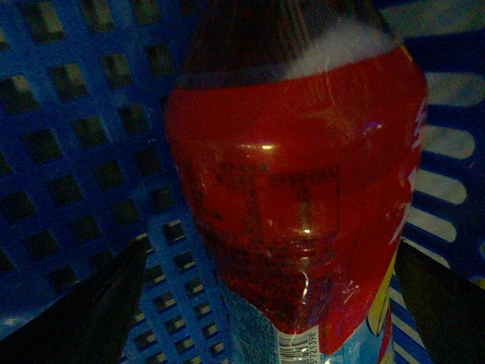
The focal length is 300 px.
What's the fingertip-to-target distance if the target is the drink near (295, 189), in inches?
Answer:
around 1.8 in
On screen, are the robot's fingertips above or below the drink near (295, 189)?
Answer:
below
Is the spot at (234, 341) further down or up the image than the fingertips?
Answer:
down
